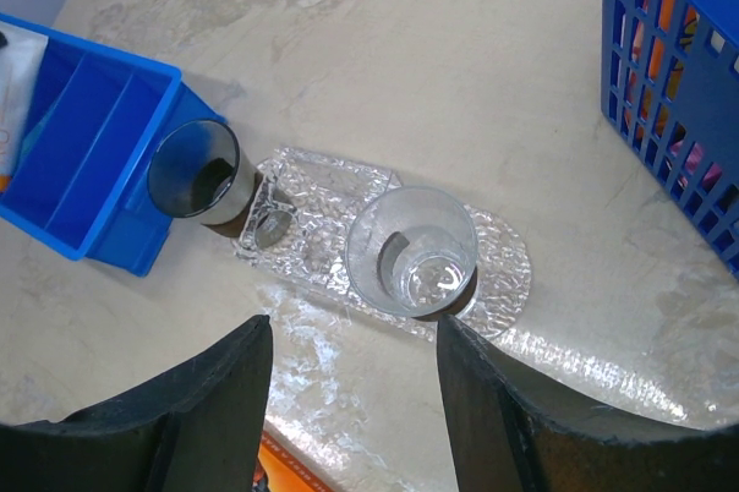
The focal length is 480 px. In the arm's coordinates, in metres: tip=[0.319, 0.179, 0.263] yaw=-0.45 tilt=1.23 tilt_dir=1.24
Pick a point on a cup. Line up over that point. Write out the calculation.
Cup: at (202, 180)
Spot straight below the gripper: (460, 388)
Offset right in the picture ≈ -0.201 m
Offset up in the picture ≈ 0.176 m
Picture right, in the arm's axes = (cos(yaw), sin(yaw)) = (cos(-0.45), sin(-0.45)) = (0.900, -0.435)
Picture up, in the arm's axes = (-sin(yaw), cos(yaw)) = (0.435, 0.900)
Move = offset right × picture right + offset up × picture up = -0.201 × (0.900, -0.435) + 0.176 × (0.435, 0.900) = (-0.104, 0.246) m
Goal = tip + move = (0.319, 0.179) + (-0.104, 0.246) = (0.215, 0.425) m
Distance to move = √((-0.104)² + 0.246²) = 0.267 m
Lined up already (within 0.02 m)? 0.267 ≥ 0.02, so no
